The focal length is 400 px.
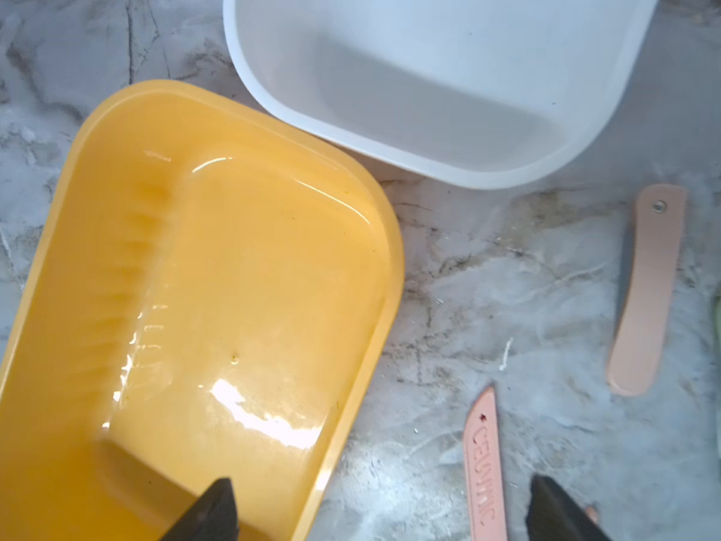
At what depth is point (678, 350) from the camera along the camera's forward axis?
0.645 ft

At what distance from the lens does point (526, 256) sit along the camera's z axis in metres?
0.212

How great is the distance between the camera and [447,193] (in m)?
0.220

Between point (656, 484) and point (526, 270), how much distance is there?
0.404ft

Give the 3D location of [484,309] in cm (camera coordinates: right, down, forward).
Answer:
(6.9, 2.0, 21.7)

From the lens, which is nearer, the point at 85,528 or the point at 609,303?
the point at 609,303

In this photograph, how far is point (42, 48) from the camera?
0.276 m

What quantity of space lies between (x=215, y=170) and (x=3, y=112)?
0.163 metres

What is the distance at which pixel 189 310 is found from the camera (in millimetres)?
252

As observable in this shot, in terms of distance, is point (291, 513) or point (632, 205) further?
point (291, 513)

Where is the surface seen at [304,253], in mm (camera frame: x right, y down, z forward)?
(-31, -9, 235)

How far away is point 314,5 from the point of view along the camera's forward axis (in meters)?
0.230

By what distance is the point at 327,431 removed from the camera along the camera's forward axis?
0.233 meters

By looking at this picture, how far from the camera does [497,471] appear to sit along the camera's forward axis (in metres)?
0.214

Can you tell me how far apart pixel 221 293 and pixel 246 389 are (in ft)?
0.181

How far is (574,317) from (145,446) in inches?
10.42

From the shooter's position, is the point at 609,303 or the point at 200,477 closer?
the point at 609,303
